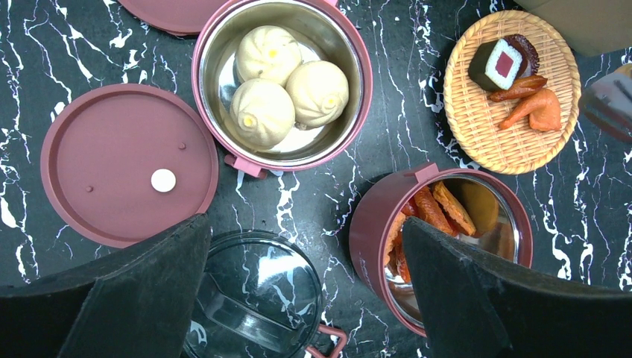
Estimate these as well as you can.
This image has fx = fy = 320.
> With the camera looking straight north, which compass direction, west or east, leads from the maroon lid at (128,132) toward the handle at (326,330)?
east
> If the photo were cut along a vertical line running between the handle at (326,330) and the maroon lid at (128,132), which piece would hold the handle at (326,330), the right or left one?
right
